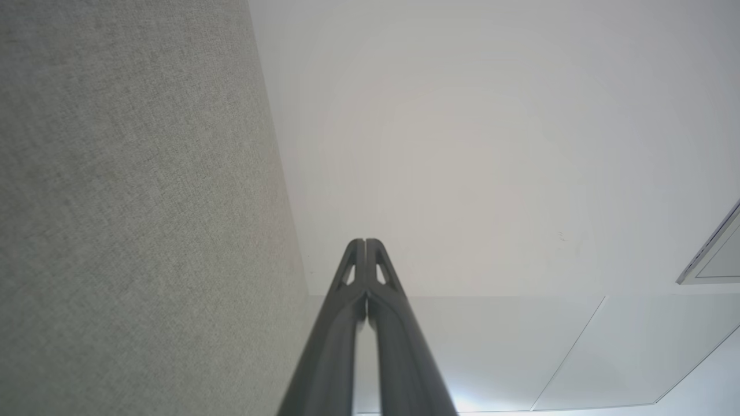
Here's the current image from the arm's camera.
Along the viewing axis, point (237, 205) lies beyond point (114, 343) by 12.0 centimetres.
The picture puts point (118, 119) at a depth of 14.7 centimetres.
Point (166, 150) lies at roughly 17.9 centimetres from the camera.
Between point (237, 205) and point (166, 150), the distance is 9.1 centimetres.
